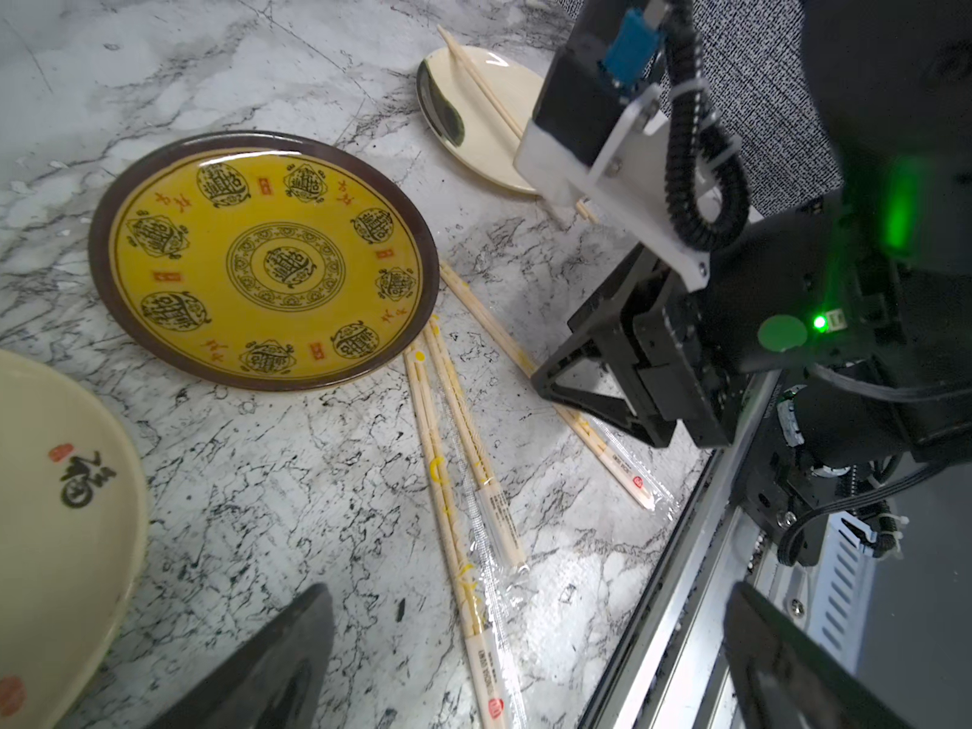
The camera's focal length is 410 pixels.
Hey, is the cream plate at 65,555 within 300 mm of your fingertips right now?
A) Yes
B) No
A)

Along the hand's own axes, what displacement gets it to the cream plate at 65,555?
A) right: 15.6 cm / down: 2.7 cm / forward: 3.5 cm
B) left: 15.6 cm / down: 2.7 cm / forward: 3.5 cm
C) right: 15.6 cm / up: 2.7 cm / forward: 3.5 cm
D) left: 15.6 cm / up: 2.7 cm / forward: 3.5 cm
B)

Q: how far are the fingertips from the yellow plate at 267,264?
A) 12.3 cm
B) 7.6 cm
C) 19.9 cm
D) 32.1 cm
C)

